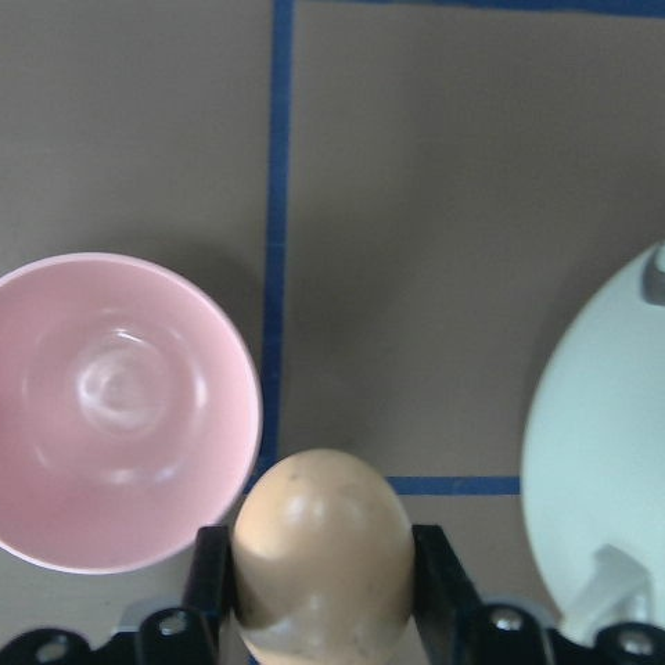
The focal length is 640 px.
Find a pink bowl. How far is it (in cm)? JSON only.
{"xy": [92, 405], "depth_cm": 29.9}
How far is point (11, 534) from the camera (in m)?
0.26
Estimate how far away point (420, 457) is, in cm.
32.1
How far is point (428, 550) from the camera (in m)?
0.14
